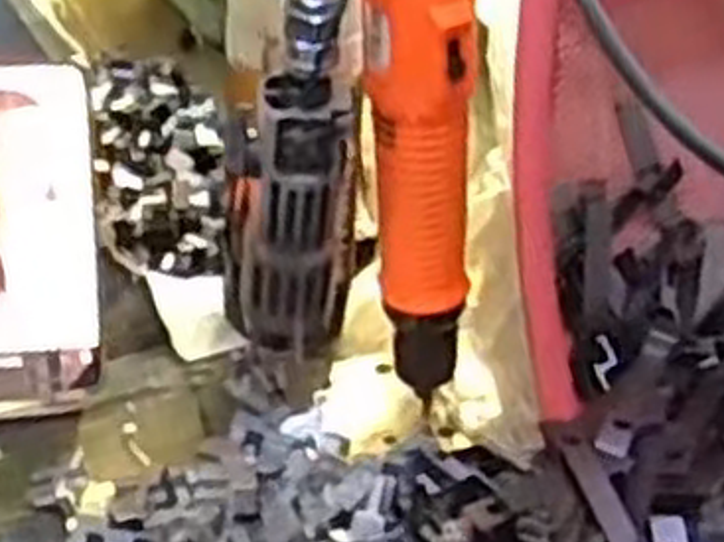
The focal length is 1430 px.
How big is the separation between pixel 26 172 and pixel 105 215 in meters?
0.170

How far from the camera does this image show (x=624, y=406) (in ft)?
2.106

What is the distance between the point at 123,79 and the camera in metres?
1.016

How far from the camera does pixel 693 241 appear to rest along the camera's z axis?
28.44 inches

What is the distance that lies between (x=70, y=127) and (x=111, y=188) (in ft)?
0.584

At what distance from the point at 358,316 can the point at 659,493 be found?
0.209 metres

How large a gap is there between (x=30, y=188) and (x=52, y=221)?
0.019 meters

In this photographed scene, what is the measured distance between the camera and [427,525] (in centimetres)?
59.9

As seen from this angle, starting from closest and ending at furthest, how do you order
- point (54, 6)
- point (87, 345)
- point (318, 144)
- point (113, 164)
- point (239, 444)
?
point (318, 144)
point (239, 444)
point (87, 345)
point (113, 164)
point (54, 6)

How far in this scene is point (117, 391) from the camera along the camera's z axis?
2.468 ft

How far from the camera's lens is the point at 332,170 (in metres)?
0.590

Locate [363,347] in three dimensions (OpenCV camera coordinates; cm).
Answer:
(0.1, 4.1, 76.3)

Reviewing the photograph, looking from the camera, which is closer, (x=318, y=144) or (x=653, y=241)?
(x=318, y=144)

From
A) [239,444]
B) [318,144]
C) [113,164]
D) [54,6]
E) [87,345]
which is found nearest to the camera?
[318,144]

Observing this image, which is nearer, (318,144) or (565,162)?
(318,144)

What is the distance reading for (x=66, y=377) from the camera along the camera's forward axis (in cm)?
72.0

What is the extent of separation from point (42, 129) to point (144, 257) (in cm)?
17.0

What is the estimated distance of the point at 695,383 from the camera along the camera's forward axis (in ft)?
2.188

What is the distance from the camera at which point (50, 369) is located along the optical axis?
2.356 feet

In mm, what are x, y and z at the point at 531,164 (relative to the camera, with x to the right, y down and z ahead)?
(75, -47, 626)

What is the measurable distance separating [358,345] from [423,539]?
19.0 cm

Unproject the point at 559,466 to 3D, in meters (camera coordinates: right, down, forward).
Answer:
(0.086, 0.086, 0.619)

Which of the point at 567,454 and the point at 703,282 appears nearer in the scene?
the point at 567,454
